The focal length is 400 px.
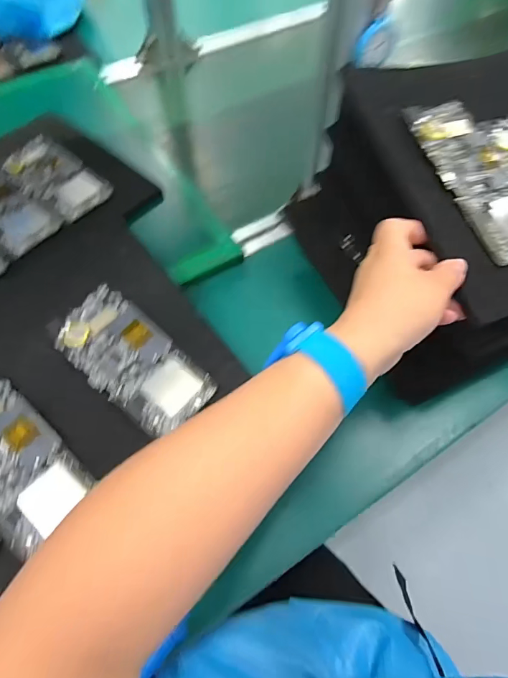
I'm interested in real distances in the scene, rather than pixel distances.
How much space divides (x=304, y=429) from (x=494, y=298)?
20.3cm

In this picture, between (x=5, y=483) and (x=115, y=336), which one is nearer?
(x=5, y=483)

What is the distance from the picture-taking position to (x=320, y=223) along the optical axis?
1.506 ft

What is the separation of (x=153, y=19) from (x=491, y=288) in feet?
2.202

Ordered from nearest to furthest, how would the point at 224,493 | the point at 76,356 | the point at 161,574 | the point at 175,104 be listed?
the point at 161,574 → the point at 224,493 → the point at 76,356 → the point at 175,104

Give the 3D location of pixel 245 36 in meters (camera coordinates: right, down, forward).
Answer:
(-0.015, -0.541, 0.727)

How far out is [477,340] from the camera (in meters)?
0.336

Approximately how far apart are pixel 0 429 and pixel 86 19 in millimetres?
825

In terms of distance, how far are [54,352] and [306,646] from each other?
33.7 centimetres

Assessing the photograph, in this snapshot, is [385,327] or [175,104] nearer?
[385,327]

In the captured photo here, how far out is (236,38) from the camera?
0.723m

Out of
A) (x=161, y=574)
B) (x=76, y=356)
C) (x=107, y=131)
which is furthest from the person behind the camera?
(x=107, y=131)

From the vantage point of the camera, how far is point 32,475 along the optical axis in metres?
0.330

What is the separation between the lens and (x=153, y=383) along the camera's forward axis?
373 millimetres

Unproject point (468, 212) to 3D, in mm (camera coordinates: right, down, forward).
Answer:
(176, -103, 333)

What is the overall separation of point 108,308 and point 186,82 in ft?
1.775

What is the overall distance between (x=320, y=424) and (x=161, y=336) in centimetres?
20.3

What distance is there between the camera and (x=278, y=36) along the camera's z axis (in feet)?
2.418

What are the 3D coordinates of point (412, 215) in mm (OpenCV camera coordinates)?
(128, -99, 325)

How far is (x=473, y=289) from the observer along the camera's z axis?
31.2cm

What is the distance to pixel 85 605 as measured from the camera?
0.170 metres

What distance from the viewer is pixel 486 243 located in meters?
0.328

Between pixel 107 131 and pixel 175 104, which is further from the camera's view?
pixel 175 104
